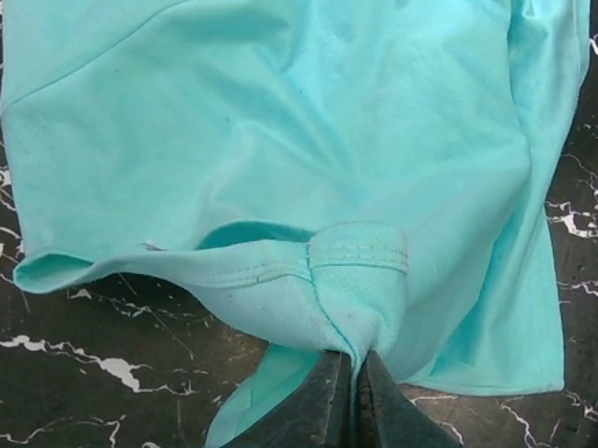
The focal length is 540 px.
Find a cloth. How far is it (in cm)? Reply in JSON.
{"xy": [317, 145], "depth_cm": 34.4}
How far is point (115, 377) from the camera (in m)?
0.324
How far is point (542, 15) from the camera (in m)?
0.361
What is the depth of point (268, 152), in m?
0.336
